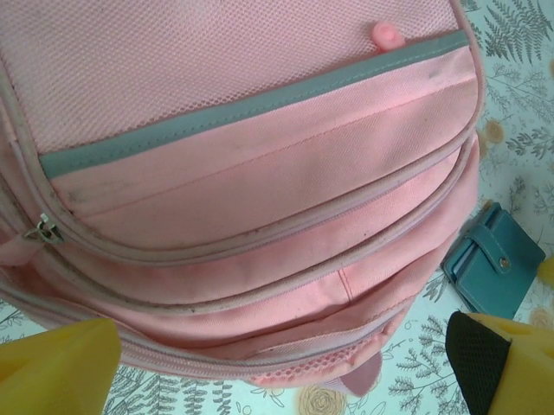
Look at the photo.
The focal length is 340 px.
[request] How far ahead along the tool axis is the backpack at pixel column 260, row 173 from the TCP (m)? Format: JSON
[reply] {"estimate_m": 0.076}
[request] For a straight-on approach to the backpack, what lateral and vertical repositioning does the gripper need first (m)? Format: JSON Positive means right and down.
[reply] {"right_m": -0.011, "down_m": -0.019}
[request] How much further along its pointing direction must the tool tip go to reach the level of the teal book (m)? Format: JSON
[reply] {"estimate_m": 0.188}
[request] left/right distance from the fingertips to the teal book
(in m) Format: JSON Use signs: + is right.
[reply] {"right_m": 0.198}
